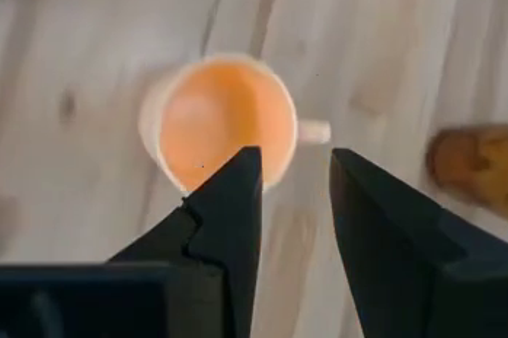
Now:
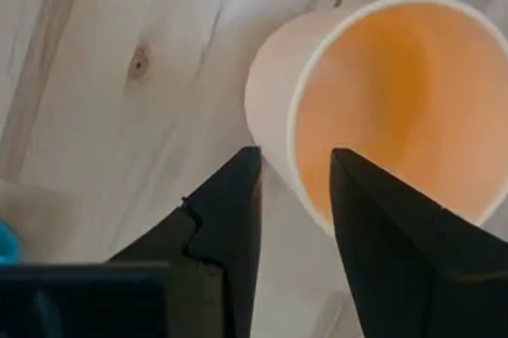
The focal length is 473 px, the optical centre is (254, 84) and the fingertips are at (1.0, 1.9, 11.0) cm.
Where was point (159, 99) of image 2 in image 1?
[82, 131]
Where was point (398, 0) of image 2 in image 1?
[216, 58]
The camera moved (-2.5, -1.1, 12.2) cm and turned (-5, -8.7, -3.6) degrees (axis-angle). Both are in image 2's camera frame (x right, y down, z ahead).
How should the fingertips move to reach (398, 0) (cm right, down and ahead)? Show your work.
Same point in image 1: (216, 58)
Lens distortion: small
With the camera's turn undone = (216, 58) rotated by (5, 8.7, 3.6) degrees = (291, 16)
Shift in x = 291 − 398 = -107 px
Pixels from centre = 291 − 254 = 37 px
Depth = (focal length × move right − pixels from centre × move ahead) / shift = (473 × (-2.5) − 37 × 12.2) / (-107) = (-1182.5 − 451.4) / (-107) = -1633.9 / (-107) = 15.3 cm
Right of the camera = (x − centre x) × depth / focal length = (398 − 254) × 15.3 / 473 = 4.7 cm
Down from the camera = (y − centre y) × depth / focal length = (0 − 84) × 15.3 / 473 = -2.7 cm
Offset = (right, down, depth) − fingertips = (4.7, -2.7, 15.3) − (1.0, 1.9, 11.0) = (3.7, -4.6, 4.3) cm
Would the fingertips close on that exact spot? no
